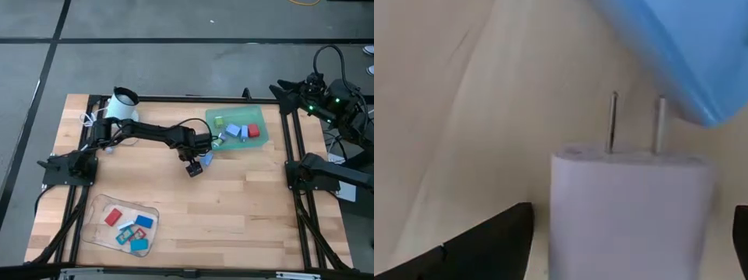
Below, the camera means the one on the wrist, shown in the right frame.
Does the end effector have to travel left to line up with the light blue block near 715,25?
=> no
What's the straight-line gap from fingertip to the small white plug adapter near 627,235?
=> I'd put it at 1.9 cm.
